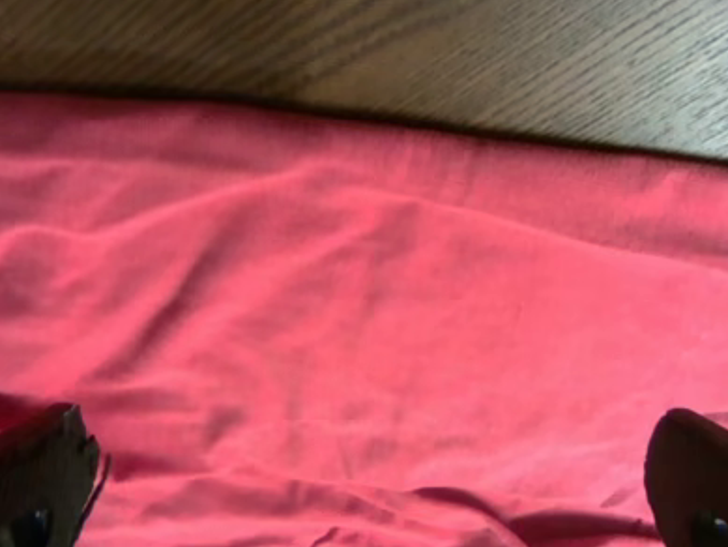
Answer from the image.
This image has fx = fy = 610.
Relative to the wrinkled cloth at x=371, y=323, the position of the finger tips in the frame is lower.
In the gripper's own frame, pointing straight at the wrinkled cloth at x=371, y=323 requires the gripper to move down.
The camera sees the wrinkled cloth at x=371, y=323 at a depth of 19.5 centimeters.
